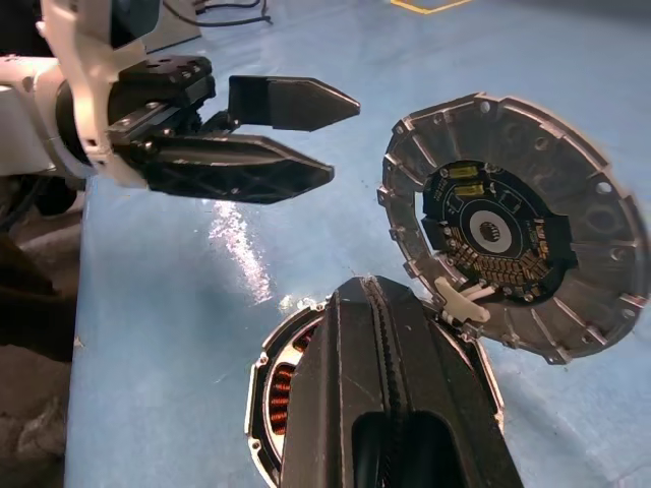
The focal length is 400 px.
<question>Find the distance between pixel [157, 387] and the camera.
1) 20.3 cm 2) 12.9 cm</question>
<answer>1) 20.3 cm</answer>
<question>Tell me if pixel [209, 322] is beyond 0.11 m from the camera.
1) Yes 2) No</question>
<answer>1) Yes</answer>
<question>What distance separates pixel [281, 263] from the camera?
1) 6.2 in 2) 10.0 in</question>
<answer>2) 10.0 in</answer>
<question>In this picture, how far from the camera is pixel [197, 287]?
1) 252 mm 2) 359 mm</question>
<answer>1) 252 mm</answer>
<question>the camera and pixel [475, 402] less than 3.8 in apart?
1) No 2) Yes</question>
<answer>2) Yes</answer>
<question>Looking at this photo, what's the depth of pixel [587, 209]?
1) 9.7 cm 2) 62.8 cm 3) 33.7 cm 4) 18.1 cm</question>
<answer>1) 9.7 cm</answer>
